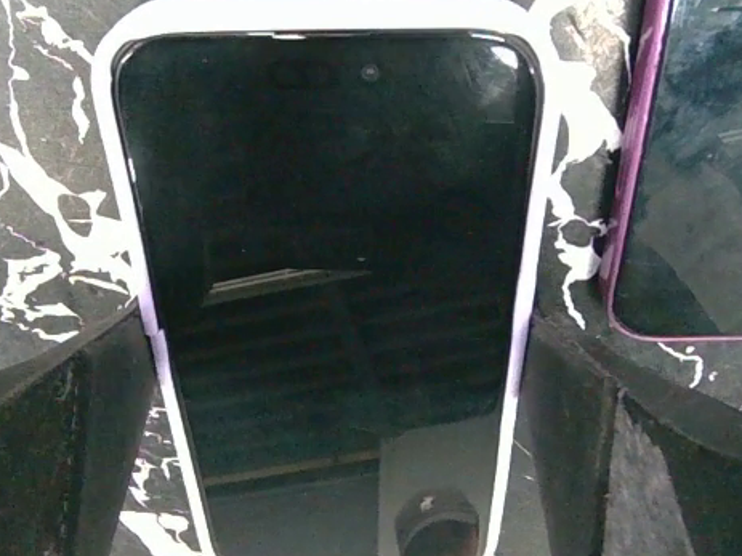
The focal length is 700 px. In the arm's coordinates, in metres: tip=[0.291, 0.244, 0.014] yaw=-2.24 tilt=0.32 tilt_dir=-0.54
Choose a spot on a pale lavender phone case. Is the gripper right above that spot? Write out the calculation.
Pale lavender phone case: pixel (106, 95)
Spot straight below the gripper: (334, 321)
Offset right in the picture ≈ -0.036 m
Offset up in the picture ≈ 0.053 m
Picture right, in the arm's axes = (cos(yaw), sin(yaw)) = (cos(-2.24), sin(-2.24)) = (-0.620, -0.784)
Picture up, in the arm's axes = (-sin(yaw), cos(yaw)) = (0.784, -0.620)
Move = offset right × picture right + offset up × picture up = -0.036 × (-0.620, -0.784) + 0.053 × (0.784, -0.620) = (0.064, -0.005) m
Goal = tip + move = (0.291, 0.244) + (0.064, -0.005) = (0.355, 0.239) m
Length of the move = √(0.064² + (-0.005)²) = 0.064 m
Lined up (within 0.02 m)? 0.064 ≥ 0.02, so no
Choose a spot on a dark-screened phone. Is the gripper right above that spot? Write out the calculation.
Dark-screened phone: pixel (332, 281)
Spot straight below the gripper: (334, 321)
Offset right in the picture ≈ 0.001 m
Offset up in the picture ≈ 0.017 m
Picture right, in the arm's axes = (cos(yaw), sin(yaw)) = (cos(-2.24), sin(-2.24)) = (-0.620, -0.784)
Picture up, in the arm's axes = (-sin(yaw), cos(yaw)) = (0.784, -0.620)
Move = offset right × picture right + offset up × picture up = 0.001 × (-0.620, -0.784) + 0.017 × (0.784, -0.620) = (0.013, -0.011) m
Goal = tip + move = (0.291, 0.244) + (0.013, -0.011) = (0.304, 0.233) m
Length of the move = √(0.013² + (-0.011)²) = 0.017 m
Lined up (within 0.02 m)? 0.017 < 0.02, so yes
